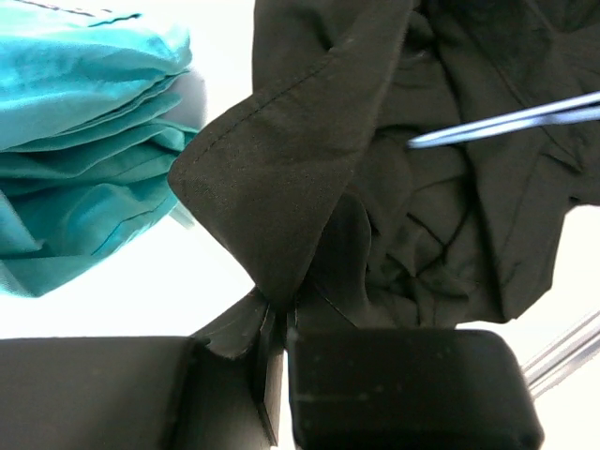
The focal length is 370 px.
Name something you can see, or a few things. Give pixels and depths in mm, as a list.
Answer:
- shirt (300,159): 133 mm

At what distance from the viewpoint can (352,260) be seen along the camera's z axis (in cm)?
19.0

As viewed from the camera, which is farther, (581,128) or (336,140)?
(581,128)

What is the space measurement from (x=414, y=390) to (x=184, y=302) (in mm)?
365

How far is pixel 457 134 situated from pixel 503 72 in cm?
4.9

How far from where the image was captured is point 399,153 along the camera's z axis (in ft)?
0.770

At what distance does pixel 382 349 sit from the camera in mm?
33

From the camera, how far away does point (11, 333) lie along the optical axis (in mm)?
429

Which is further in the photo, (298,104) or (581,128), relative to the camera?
(581,128)

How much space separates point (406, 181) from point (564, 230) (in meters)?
0.151

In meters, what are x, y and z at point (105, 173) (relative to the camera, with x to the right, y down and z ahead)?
(-0.114, -0.032, 0.211)

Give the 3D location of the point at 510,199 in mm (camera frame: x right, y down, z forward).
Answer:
(128, -19, 224)

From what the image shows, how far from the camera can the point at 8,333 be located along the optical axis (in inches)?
16.92

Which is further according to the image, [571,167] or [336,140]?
[571,167]

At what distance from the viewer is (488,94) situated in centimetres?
22.4

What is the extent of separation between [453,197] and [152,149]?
21.4 centimetres

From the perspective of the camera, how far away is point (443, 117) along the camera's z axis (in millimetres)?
228

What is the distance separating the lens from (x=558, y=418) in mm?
323
